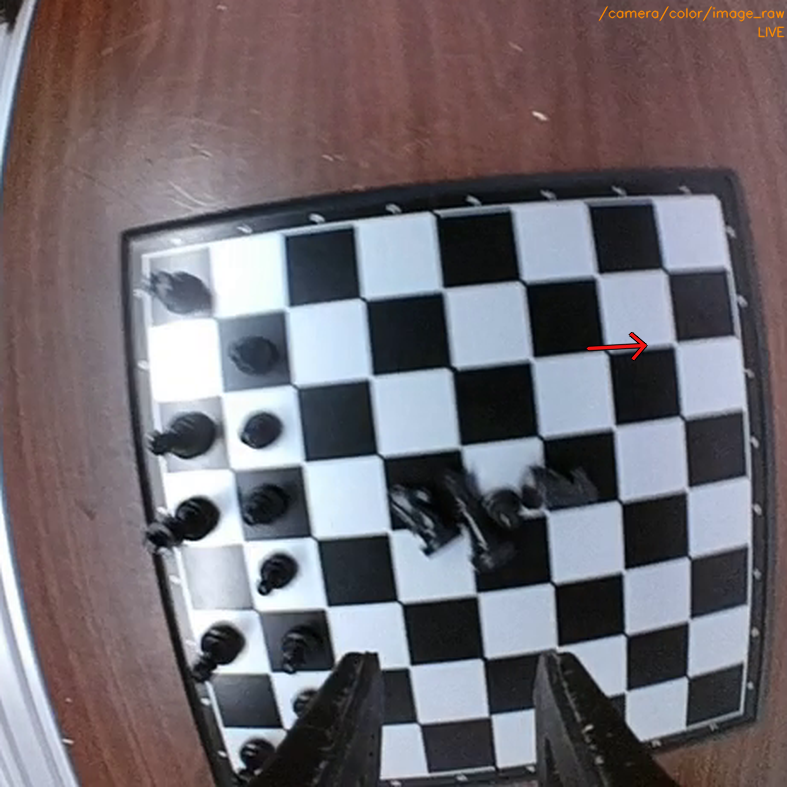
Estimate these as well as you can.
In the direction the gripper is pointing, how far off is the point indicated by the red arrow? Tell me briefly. 15.6 cm forward.
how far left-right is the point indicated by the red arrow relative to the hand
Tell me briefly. Around 7.9 cm right.
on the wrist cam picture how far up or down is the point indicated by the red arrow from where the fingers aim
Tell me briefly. Looks like 0.4 cm up.
